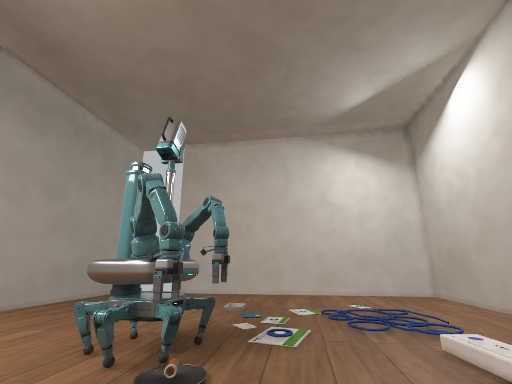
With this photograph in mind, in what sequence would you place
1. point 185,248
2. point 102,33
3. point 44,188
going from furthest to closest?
point 44,188
point 102,33
point 185,248

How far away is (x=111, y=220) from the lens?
13.648ft

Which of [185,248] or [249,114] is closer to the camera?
[185,248]

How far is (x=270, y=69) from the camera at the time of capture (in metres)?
2.994

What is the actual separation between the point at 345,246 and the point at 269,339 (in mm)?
2748

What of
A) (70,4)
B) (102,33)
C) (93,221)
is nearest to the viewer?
(70,4)

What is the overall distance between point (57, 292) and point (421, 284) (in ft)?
15.439

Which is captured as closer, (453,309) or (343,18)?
(343,18)

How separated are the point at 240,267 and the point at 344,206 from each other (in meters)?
1.876

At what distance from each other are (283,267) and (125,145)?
131.99 inches

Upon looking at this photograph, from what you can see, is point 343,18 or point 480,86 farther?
point 480,86

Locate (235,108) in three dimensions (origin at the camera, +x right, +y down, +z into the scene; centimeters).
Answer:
(-28.9, -117.5, 373.8)

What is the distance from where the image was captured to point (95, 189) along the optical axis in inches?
151.80

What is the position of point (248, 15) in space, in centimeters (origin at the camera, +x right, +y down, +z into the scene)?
(-6.6, -155.9, 234.6)

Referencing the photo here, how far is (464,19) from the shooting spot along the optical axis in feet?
7.836

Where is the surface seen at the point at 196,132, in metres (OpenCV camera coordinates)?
(-0.988, -0.988, 4.412)

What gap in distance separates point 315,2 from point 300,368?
2607 mm

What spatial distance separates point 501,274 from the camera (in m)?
2.432

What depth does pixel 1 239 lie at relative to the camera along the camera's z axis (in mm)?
2605

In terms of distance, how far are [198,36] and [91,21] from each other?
947mm

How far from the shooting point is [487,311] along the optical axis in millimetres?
2495

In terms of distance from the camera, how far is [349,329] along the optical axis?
1.811 metres

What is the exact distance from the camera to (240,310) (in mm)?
2520
